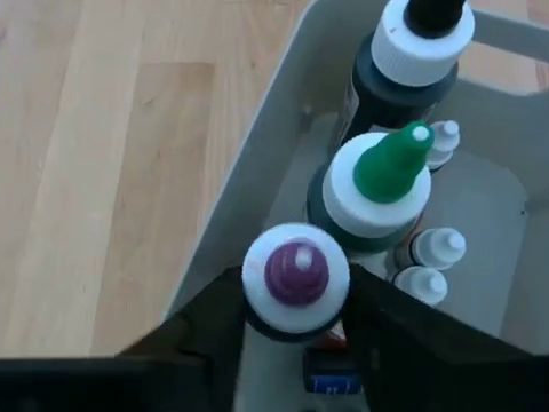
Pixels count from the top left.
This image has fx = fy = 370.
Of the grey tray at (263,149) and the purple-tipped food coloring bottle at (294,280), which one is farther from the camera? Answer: the grey tray
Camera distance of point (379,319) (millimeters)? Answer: roughly 79 millimeters
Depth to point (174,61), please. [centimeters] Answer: roughly 22.8 centimeters
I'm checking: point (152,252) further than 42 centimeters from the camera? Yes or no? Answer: no
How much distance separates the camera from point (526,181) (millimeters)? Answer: roughly 194 millimeters
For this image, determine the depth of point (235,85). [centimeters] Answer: roughly 22.3 centimeters
